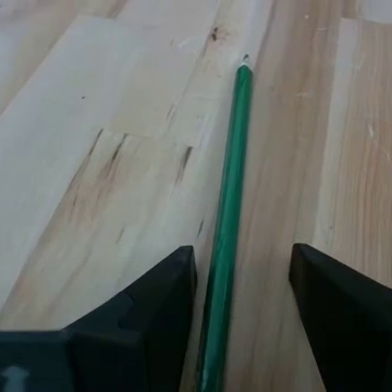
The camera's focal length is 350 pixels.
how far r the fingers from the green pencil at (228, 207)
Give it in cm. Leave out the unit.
1.7
